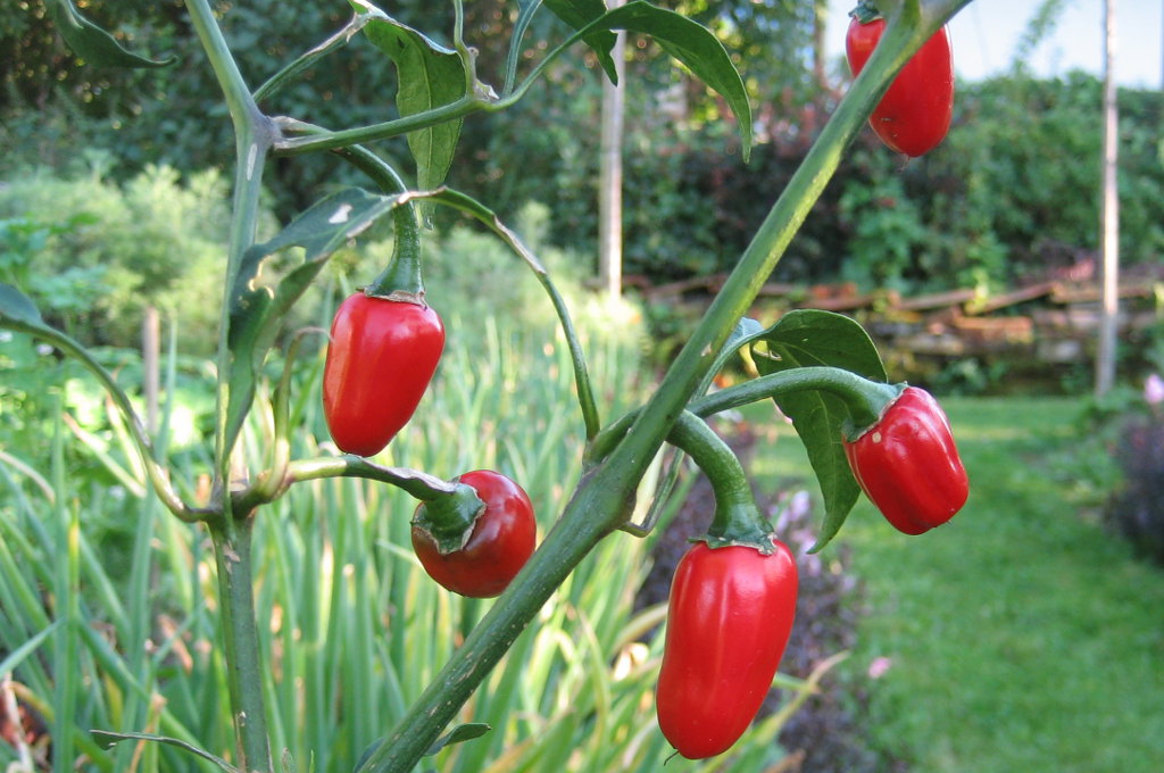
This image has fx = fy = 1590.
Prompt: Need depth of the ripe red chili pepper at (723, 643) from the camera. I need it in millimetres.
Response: 368 millimeters

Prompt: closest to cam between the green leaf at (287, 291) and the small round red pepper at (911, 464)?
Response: the green leaf

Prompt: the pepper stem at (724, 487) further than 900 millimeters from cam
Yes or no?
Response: no

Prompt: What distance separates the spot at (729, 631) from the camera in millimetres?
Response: 366 millimeters

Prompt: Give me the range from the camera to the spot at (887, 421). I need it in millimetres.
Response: 375 millimeters

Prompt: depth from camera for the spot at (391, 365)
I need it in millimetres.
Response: 382 millimeters

